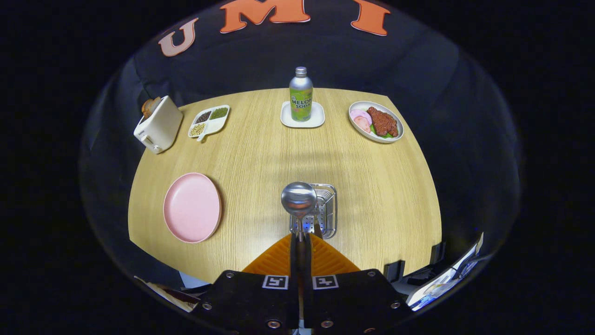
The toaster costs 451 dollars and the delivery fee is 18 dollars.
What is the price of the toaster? The toaster costs 451 dollars.
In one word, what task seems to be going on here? Serving
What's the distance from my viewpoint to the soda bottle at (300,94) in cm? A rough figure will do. 32 centimetres.
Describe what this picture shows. A gripper holds a shiny metal utensil over a wooden table set with a pink plate, a green bottle, a plate of food, a divided dish and a white toaster.
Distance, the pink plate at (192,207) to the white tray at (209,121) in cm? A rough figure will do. 34 centimetres.
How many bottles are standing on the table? There is one bottle on the table.
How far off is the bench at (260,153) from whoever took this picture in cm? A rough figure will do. 39 centimetres.
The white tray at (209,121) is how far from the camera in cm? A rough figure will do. 43 centimetres.
